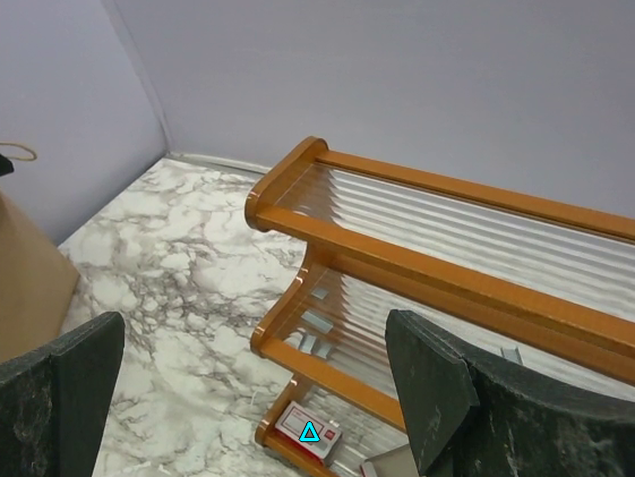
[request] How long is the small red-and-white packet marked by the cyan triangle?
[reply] About 69 millimetres
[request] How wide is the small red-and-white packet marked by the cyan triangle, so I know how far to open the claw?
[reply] About 35 millimetres
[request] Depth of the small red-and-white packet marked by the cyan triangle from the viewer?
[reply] About 496 millimetres
